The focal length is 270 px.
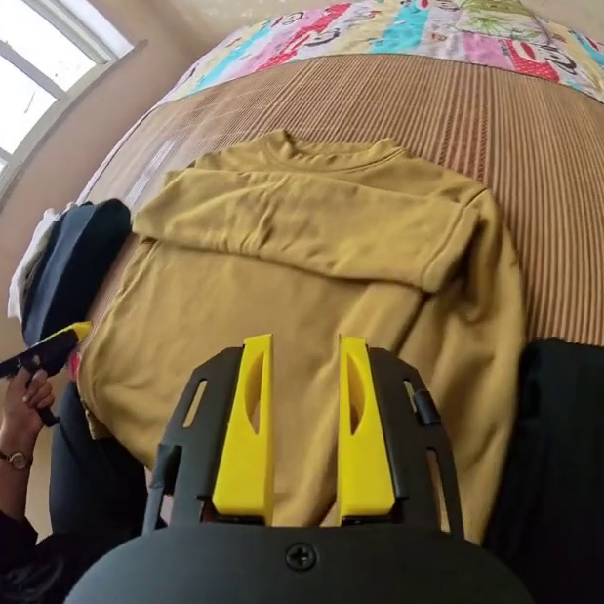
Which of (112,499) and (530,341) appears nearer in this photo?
(530,341)

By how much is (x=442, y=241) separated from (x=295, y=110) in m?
0.455

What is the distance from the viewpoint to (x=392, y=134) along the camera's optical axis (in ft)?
1.284

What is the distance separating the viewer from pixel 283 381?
27.0 cm

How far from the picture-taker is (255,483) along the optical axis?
5.7cm

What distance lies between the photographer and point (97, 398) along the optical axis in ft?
1.163

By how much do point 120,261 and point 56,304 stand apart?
0.180 metres

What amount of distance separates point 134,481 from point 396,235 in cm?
56.4

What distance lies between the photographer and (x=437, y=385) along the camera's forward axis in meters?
0.210

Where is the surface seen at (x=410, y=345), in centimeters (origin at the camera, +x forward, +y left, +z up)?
(23.3, -9.8, -3.7)

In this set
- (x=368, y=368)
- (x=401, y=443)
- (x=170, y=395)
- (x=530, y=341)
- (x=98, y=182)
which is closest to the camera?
(x=401, y=443)

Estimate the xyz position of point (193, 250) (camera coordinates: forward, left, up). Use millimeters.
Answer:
(398, 163, 82)

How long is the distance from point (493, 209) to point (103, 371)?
59.1 cm

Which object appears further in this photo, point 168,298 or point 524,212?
point 168,298

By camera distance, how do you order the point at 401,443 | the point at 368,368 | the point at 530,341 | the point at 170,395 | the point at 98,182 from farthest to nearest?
the point at 98,182 → the point at 170,395 → the point at 530,341 → the point at 368,368 → the point at 401,443

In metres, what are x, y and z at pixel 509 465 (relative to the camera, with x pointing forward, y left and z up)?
(0.164, -0.179, -0.131)

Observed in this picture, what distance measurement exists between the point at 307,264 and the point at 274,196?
0.129 meters

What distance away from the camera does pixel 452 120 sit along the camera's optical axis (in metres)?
0.368

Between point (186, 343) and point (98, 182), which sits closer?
point (186, 343)

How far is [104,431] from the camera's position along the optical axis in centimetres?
38.1

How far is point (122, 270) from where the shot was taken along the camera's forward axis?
1.657ft

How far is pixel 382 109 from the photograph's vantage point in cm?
42.5

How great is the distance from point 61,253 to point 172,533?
72.6cm
